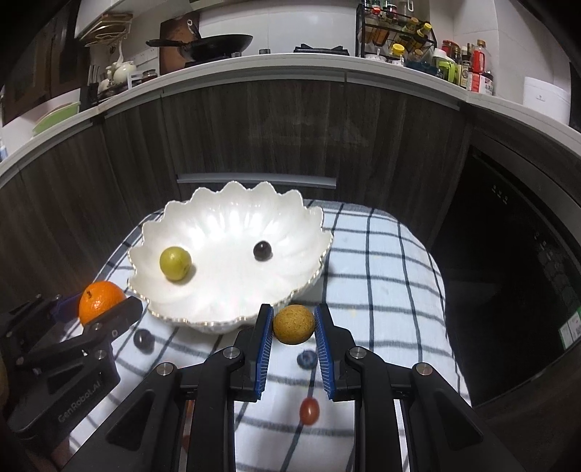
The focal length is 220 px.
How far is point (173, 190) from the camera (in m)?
0.781
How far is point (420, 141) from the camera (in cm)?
53.3
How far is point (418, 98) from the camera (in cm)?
44.6
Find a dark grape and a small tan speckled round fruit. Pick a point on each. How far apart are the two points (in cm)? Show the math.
Dark grape: at (143, 340), depth ≈ 21.0 cm
Small tan speckled round fruit: at (293, 324), depth ≈ 10.3 cm
Gap across the image ≈ 19.5 cm
Depth gap = 21.0 − 10.3 = 10.7 cm
Straight-line distance = √(gap across the image² + depth gap²) = √(19.5² + 10.7²) = 22.2 cm
